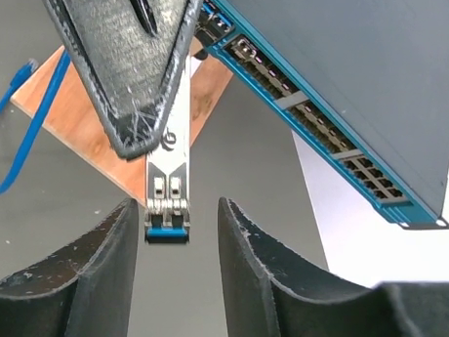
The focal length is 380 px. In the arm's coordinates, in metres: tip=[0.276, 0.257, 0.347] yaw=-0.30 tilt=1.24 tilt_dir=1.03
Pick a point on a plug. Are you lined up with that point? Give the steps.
Plug: at (168, 181)
Where the gripper would land if it went straight down: (2, 246)
Offset right in the image ≈ -0.022 m (measured in the arm's xy plane; from this camera angle, the point appears right of the landing spot)
Offset up in the image ≈ 0.001 m
Image right, in the arm's axes = (cos(yaw), sin(yaw)) = (cos(-0.30), sin(-0.30)) = (0.955, -0.296)
Image up, in the arm's axes = (-sin(yaw), cos(yaw)) = (0.296, 0.955)
Move = offset right * image right + offset up * image up = -0.022 * (0.955, -0.296) + 0.001 * (0.296, 0.955) = (-0.021, 0.007) m
Goal = tip + move = (0.276, 0.257) + (-0.021, 0.007) = (0.255, 0.264) m
Distance to move = sqrt((-0.021)^2 + 0.007^2) = 0.022 m
Lined up (within 0.02 m)? 0.022 >= 0.02, so no
